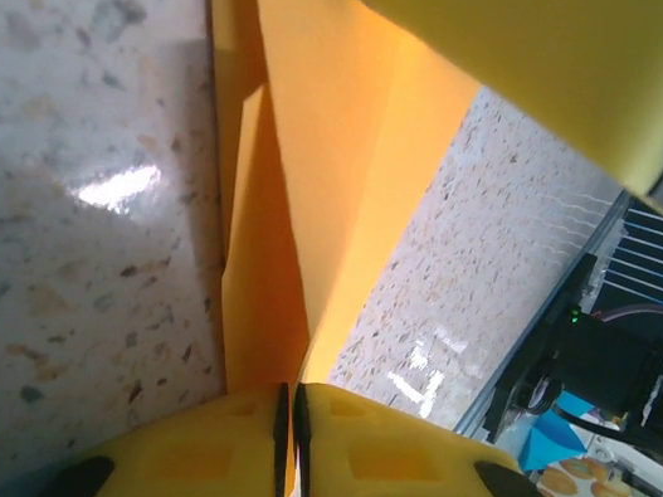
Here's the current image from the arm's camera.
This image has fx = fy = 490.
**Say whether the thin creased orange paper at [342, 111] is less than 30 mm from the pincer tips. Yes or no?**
No.

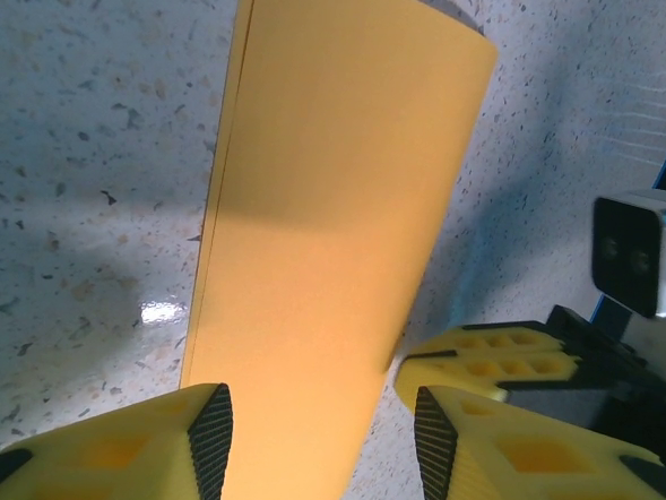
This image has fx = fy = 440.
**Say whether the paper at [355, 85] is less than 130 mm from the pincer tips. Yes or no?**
Yes.

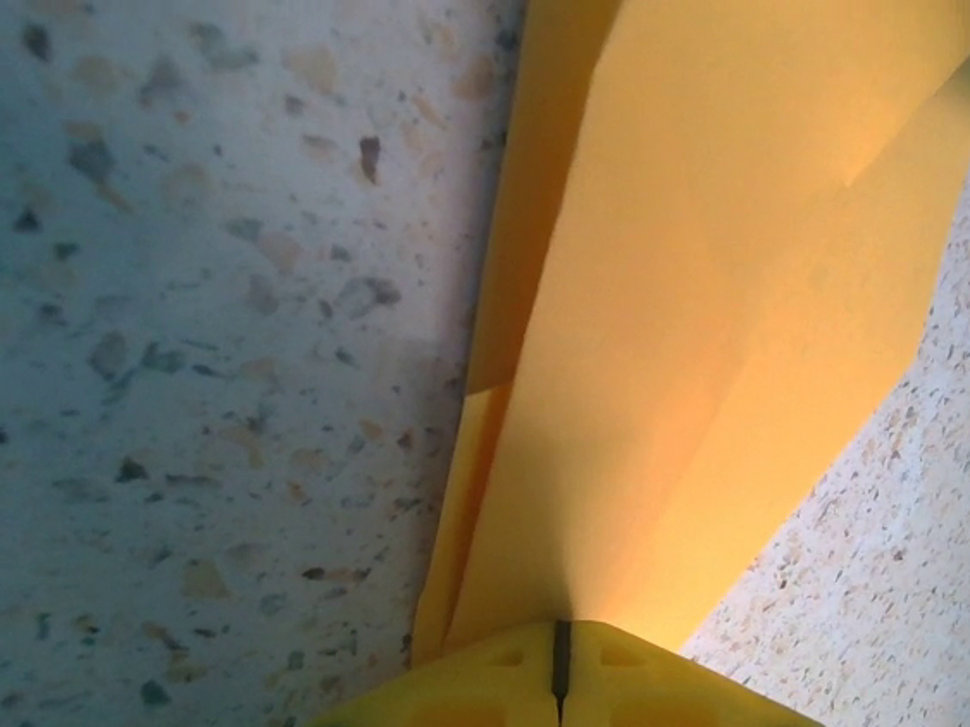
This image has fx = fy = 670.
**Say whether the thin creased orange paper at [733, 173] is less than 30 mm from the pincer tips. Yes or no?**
No.

